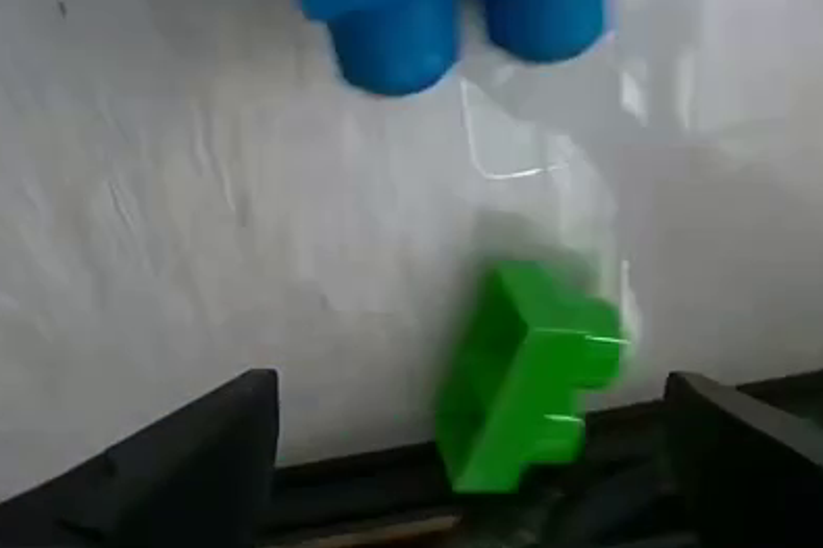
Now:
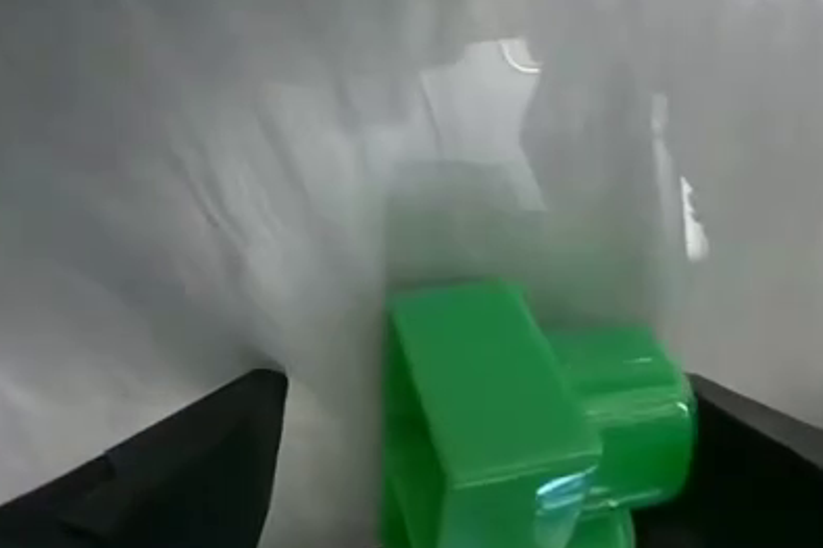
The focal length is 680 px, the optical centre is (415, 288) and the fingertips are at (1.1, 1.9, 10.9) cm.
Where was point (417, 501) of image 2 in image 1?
[492, 361]
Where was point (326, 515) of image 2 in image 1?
[402, 408]
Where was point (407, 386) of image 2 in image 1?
[501, 299]
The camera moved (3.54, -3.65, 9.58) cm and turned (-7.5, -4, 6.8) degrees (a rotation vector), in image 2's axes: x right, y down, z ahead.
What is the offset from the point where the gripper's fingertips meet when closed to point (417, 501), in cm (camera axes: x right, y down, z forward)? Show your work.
Match in image 1: (492, 361)
Lens distortion: small
With the camera's turn undone = (492, 361) rotated by (7.5, 4, -6.8) degrees = (543, 260)
Shift in y = 260 - 501 = -241 px
Pixels from centre = 260 - 288 = -28 px
Depth = (focal length * move down - pixels from centre * move ahead) / shift = (680 * (-3.65) - (-28) * 9.58) / (-241) = (-2482 - (-268.24)) / (-241) = -2213.76 / (-241) = 9.2 cm
Right of the camera = (x - centre x) * depth / focal length = (417 - 415) * 9.2 / 680 = 0.0 cm
Down from the camera = (y - centre y) * depth / focal length = (501 - 288) * 9.2 / 680 = 2.9 cm
Offset = (right, down, depth) - fingertips = (0.0, 2.9, 9.2) - (1.1, 1.9, 10.9) = (-1.1, 1.0, -1.7) cm
Between the fingers? yes
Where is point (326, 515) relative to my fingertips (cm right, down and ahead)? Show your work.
Match in image 1: (402, 408)
Lens distortion: small
With the camera's turn undone = (402, 408) rotated by (7.5, 4, -6.8) degrees = (458, 316)
Shift in y = 316 - 515 = -199 px
Pixels from centre = 316 - 288 = 28 px
Depth = (focal length * move down - pixels from centre * move ahead) / shift = (680 * (-3.65) - 28 * 9.58) / (-199) = (-2482 - 268.24) / (-199) = -2750.24 / (-199) = 13.8 cm
Right of the camera = (x - centre x) * depth / focal length = (326 - 415) * 13.8 / 680 = -1.8 cm
Down from the camera = (y - centre y) * depth / focal length = (515 - 288) * 13.8 / 680 = 4.6 cm
Offset = (right, down, depth) - fingertips = (-1.8, 4.6, 13.8) - (1.1, 1.9, 10.9) = (-2.9, 2.7, 2.9) cm
Between the fingers? no
